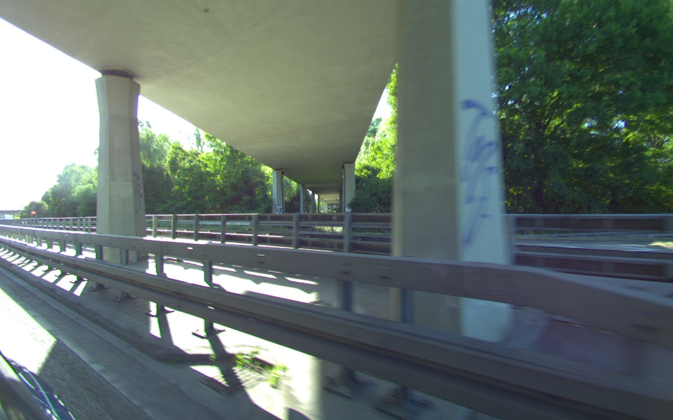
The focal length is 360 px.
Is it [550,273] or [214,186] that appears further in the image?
[214,186]

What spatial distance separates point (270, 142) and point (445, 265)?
15517 millimetres

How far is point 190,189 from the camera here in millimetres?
41085

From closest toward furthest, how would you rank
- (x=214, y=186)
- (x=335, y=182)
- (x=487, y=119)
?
1. (x=487, y=119)
2. (x=214, y=186)
3. (x=335, y=182)

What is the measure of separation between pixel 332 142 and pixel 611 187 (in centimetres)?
1647

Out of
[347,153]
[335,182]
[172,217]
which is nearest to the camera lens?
[172,217]

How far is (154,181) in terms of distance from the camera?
2029 inches

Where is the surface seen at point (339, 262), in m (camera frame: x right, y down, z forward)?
(0.07, 1.20, 8.62)

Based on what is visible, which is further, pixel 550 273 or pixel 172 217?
pixel 172 217

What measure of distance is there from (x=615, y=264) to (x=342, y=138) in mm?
17549

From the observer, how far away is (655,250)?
3932 mm

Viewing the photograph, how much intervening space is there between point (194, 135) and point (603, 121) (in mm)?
61508

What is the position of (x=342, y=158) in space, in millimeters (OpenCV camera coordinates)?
(484, -4087, 29978)

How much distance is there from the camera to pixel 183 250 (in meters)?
12.0

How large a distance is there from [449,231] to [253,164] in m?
44.4

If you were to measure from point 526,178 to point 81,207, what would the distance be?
77.8 metres

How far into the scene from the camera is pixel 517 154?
2062 cm

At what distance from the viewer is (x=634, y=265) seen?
3938mm

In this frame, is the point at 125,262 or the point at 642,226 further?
the point at 125,262

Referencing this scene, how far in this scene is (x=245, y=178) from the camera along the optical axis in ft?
138

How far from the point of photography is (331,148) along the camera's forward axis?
2428 centimetres

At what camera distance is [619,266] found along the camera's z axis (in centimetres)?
401

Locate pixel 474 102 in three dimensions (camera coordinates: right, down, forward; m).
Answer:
(1.25, -0.96, 3.35)
